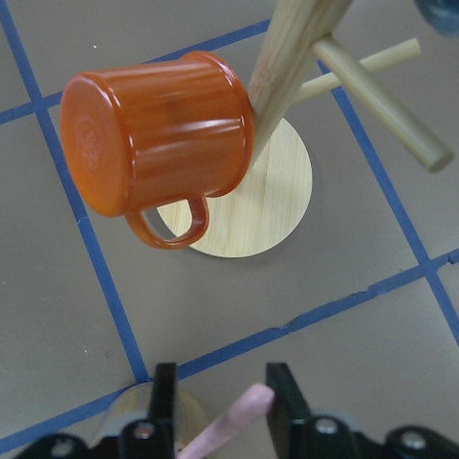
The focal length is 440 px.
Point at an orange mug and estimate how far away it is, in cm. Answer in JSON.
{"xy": [158, 134], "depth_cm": 18.7}
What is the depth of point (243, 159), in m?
0.216
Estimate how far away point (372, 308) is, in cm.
34.7
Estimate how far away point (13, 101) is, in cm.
36.5
